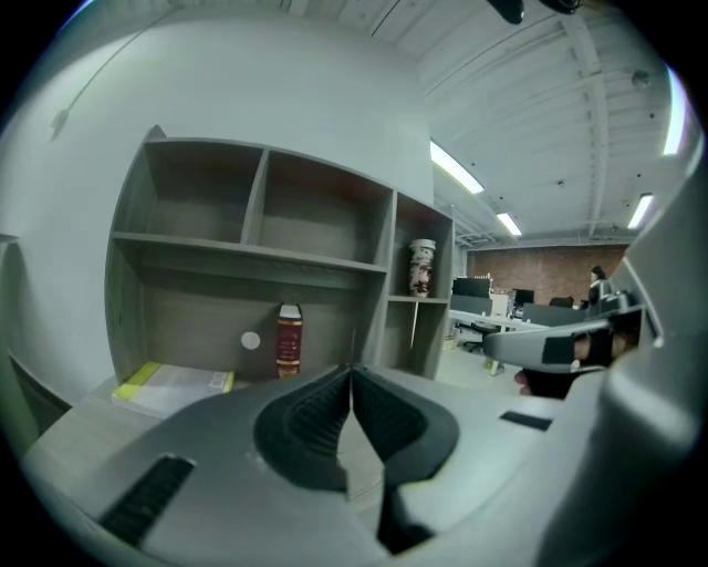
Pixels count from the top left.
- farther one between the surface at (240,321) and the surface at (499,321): The surface at (499,321).
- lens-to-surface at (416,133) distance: 60.5 centimetres.
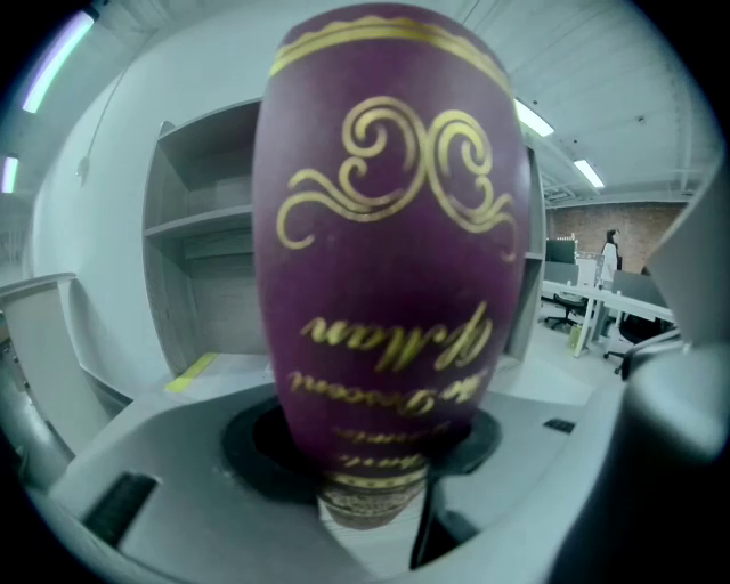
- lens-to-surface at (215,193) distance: 28.8 centimetres.
